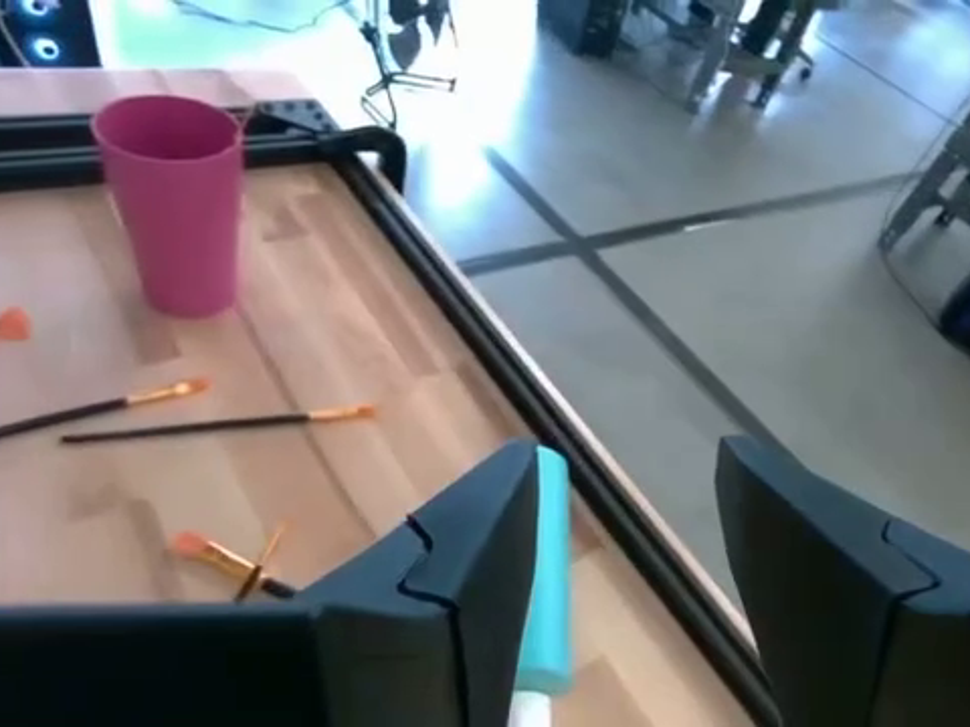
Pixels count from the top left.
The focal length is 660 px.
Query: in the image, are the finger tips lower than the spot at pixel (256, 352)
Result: yes
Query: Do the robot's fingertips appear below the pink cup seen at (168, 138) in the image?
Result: yes
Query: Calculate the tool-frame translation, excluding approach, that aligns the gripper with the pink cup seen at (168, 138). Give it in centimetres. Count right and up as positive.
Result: (-27.5, 4.0)
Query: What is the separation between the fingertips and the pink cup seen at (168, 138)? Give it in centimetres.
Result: 44.2
